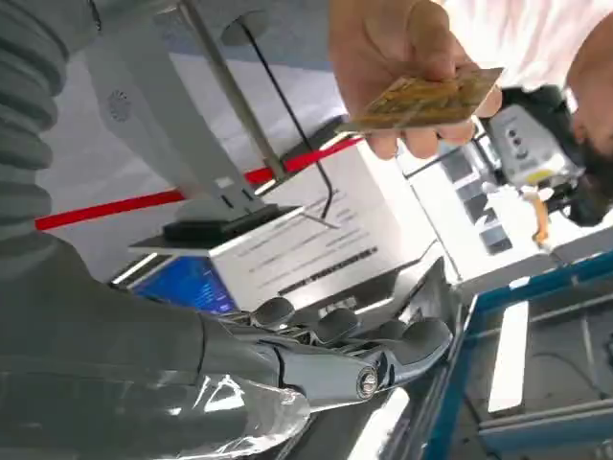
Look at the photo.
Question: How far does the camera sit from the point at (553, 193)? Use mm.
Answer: 1672

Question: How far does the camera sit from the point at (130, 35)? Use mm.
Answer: 1296

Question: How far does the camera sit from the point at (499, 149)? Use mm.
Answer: 1717

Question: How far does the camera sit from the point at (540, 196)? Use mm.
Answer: 1684

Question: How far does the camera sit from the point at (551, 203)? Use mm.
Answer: 1697

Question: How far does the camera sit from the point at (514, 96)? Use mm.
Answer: 1635

